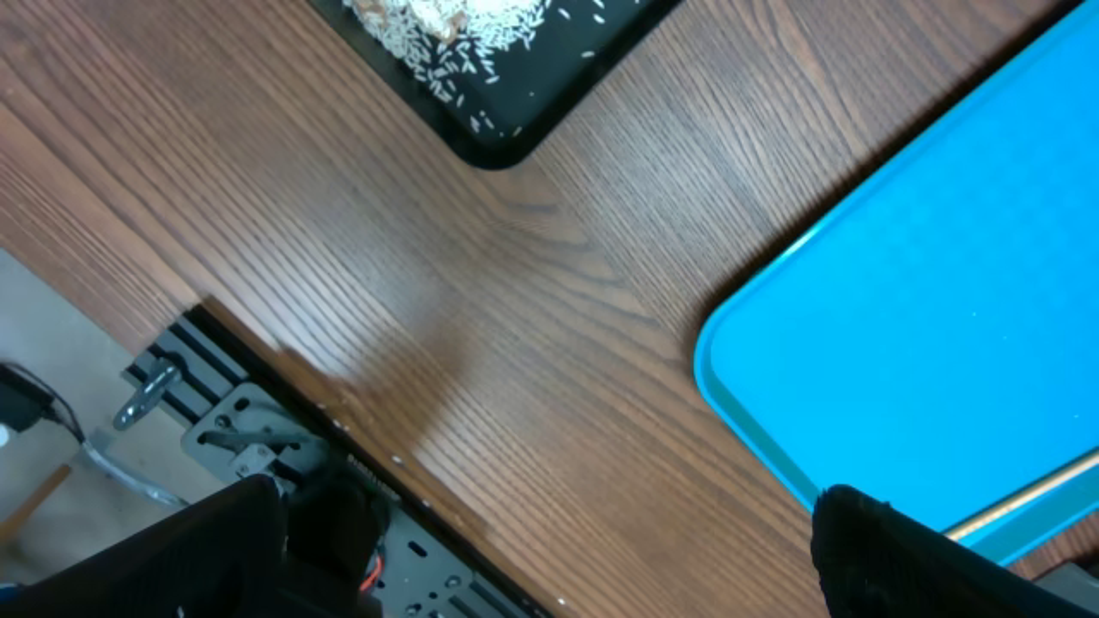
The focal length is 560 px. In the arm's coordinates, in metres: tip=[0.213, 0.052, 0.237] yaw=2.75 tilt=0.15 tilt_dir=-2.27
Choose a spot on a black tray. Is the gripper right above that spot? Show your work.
Black tray: at (546, 76)
Where the gripper would land: (533, 236)
Gap right in the picture ≈ 0.006 m
Gap up in the picture ≈ 0.089 m
Picture right, in the arm's axes = (cos(yaw), sin(yaw)) = (cos(2.75), sin(2.75)) = (-0.924, 0.382)
Picture up, in the arm's axes = (-sin(yaw), cos(yaw)) = (-0.382, -0.924)
Move = gap right * picture right + gap up * picture up = 0.006 * (-0.924, 0.382) + 0.089 * (-0.382, -0.924) = (-0.040, -0.080) m
Goal = tip + move = (0.213, 0.052) + (-0.040, -0.080) = (0.173, -0.028) m
Distance to move = sqrt((-0.040)^2 + (-0.080)^2) = 0.089 m
Lined up (within 0.02 m)? 0.089 >= 0.02, so no
